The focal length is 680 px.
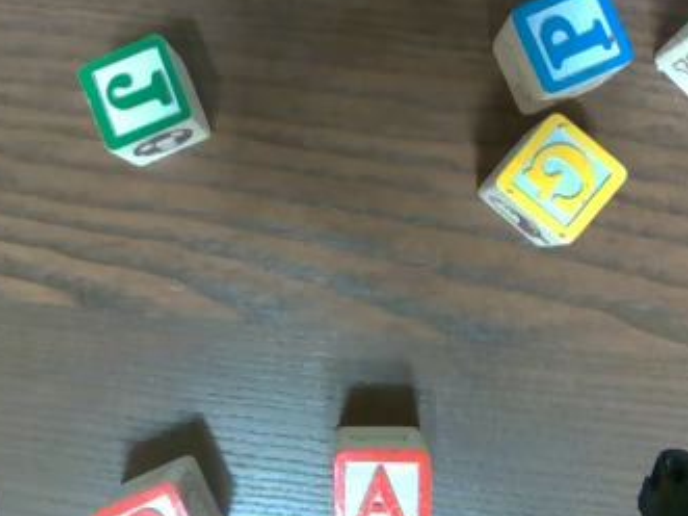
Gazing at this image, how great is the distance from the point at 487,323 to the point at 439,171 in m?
0.06

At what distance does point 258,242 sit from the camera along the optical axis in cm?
24.0

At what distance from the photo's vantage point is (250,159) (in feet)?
0.79

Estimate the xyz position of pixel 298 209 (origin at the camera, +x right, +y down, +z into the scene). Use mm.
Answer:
(-17, -17, 240)

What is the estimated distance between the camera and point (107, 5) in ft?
0.79

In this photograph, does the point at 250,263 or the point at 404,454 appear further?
the point at 250,263

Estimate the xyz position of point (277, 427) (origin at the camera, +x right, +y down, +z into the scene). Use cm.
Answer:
(-2.4, 6.0, 24.0)

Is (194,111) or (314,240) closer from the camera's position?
(194,111)

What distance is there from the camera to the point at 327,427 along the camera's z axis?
240 millimetres

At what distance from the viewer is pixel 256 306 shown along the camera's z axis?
0.24 m

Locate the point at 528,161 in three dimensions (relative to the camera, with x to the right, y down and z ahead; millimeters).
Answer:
(57, -30, 211)

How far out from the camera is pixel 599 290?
0.788 ft

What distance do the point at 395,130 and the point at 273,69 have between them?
0.05m

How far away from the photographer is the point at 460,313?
0.24 metres

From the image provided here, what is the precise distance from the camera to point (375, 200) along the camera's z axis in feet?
0.79

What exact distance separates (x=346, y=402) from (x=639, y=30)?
16.7 centimetres

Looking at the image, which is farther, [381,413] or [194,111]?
[381,413]

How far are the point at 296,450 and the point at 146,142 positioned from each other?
0.387 feet

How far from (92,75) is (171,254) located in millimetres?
67

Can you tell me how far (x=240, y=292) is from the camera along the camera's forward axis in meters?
0.24

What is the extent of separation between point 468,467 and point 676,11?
0.576 feet
